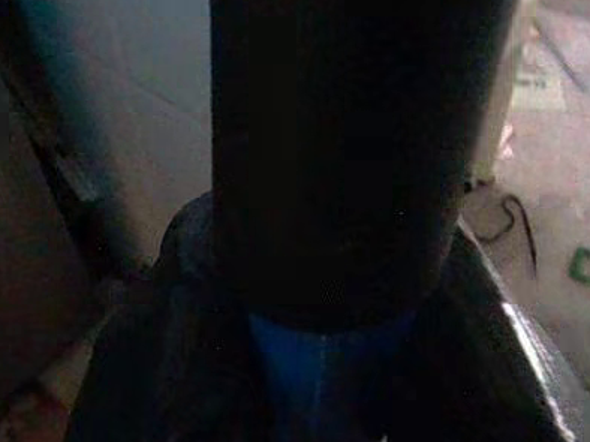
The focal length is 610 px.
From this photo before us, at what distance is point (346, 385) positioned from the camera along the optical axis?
7.1 centimetres

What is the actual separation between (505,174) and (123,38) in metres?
0.83

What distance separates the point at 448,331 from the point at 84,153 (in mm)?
849

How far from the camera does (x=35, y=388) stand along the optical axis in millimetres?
892

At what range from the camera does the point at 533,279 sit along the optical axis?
102.9cm

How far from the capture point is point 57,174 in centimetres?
83.5

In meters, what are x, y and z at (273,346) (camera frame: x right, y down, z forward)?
(-0.002, 0.014, 0.068)

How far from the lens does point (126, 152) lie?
75.1 centimetres

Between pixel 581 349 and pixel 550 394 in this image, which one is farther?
pixel 581 349

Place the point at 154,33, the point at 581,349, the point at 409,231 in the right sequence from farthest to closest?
the point at 581,349 > the point at 154,33 > the point at 409,231

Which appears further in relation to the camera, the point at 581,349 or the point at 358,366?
the point at 581,349

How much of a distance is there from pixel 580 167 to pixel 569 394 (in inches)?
49.03

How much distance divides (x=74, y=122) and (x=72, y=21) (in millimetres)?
194

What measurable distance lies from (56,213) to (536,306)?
74.2cm

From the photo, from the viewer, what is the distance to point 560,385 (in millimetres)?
64

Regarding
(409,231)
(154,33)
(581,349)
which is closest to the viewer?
(409,231)

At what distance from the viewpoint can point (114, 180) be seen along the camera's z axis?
0.83 meters

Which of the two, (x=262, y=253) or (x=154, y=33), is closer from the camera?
(x=262, y=253)

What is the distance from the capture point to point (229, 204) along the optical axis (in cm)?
6.3

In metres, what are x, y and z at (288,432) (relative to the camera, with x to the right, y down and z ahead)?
(-0.001, 0.026, 0.077)

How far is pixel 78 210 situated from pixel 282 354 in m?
0.84

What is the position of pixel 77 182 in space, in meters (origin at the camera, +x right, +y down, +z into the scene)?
(-0.316, -0.056, 0.853)

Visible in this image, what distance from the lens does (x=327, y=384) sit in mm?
70
